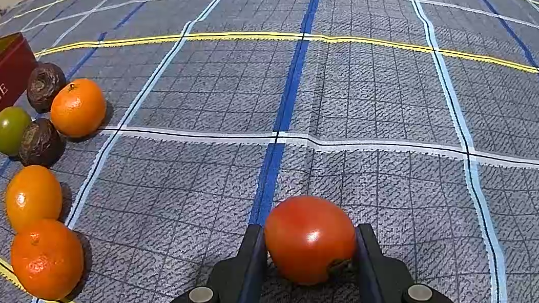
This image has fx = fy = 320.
The breadth of the red tomato-like fruit near (308, 235) is about 1.2 in.
Of the pair the red tomato-like fruit near (308, 235) and the dark fruit near (46, 80), the one farther out is the dark fruit.
